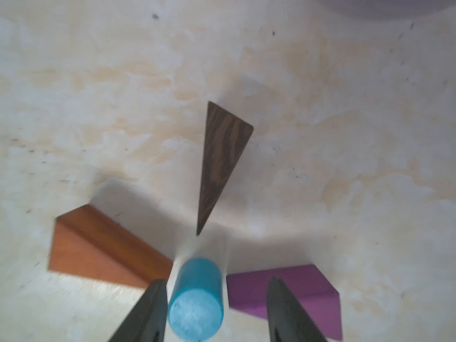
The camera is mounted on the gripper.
Question: To nest the purple wedge at (299, 289) onto the orange-brown wedge at (103, 252), which horizontal direction must the purple wedge at (299, 289) move as the camera sees it: left or right?
Answer: left

Question: If I'm facing the camera, should I look to my right or left of the purple wedge at (299, 289) to find the orange-brown wedge at (103, 252)?
Answer: right

